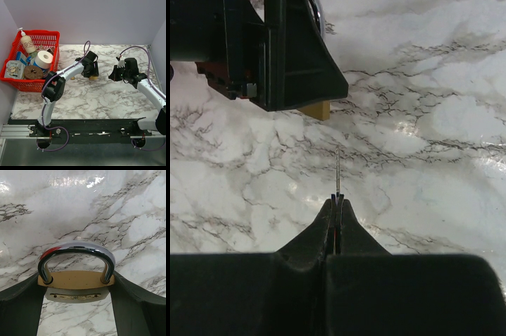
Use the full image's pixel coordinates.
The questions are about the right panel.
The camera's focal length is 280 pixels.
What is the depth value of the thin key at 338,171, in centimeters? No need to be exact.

31 cm

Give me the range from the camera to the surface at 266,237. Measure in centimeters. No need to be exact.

35 cm

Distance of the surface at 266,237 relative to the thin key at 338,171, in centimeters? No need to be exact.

13 cm

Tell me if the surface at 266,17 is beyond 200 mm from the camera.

no

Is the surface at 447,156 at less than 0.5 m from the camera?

yes

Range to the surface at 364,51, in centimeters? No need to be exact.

30 cm

